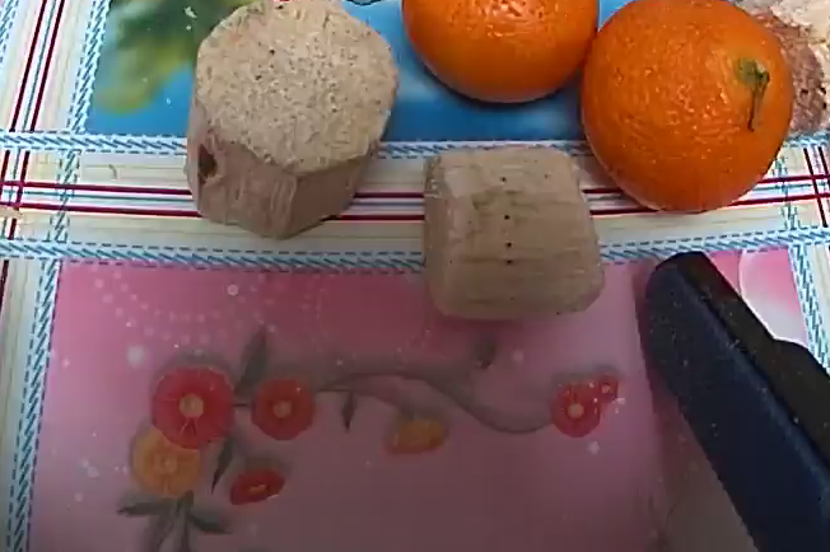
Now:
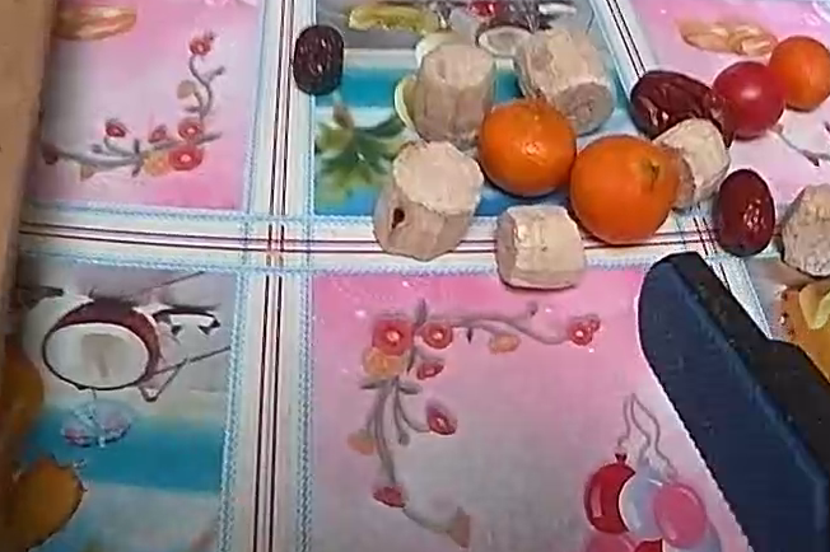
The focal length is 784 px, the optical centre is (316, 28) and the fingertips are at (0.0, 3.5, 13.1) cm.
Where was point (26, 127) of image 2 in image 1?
out of view
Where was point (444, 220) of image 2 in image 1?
[298, 179]
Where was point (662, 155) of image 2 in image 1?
[767, 34]
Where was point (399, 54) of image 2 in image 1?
out of view
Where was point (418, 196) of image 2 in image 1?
[239, 129]
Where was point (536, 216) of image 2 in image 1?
[495, 172]
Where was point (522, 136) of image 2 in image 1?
out of view
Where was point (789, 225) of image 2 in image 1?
out of view
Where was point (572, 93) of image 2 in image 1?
out of view
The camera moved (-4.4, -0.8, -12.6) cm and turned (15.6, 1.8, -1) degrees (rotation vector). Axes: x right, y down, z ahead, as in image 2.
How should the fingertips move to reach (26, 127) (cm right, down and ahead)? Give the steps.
Same point in image 1: out of view, so can't triangulate
Depth by eye ≈ 24.5 cm
Right of the camera ≈ -9.6 cm
Down from the camera ≈ 3.3 cm
From the fingertips = (right, down, depth) - fingertips = (-9.6, 3.3, 24.5) - (0.0, 3.5, 13.1) = (-9.6, -0.2, 11.4) cm
Between the fingers? no
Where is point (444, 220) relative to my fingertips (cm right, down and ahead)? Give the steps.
Same point in image 1: (298, 179)
Lens distortion: small
Corrected for the turn = (298, 179) rotated by (-15.6, -1.8, 1) degrees = (265, 419)
Parallax in y = 419 - 220 = 199 px
Pixels from centre = 419 - 28 = 391 px
Depth = (focal length × move down - pixels from centre × move ahead) / parallax = (784 × (-0.8) - 391 × (-12.6)) / 199 = (-627.2 - (-4926.6)) / 199 = 4299.4 / 199 = 21.6 cm
Right of the camera ≈ 3.7 cm
Down from the camera ≈ 5.5 cm
From the fingertips = (right, down, depth) - fingertips = (3.7, 5.5, 21.6) - (0.0, 3.5, 13.1) = (3.7, 2.0, 8.5) cm
Between the fingers? no
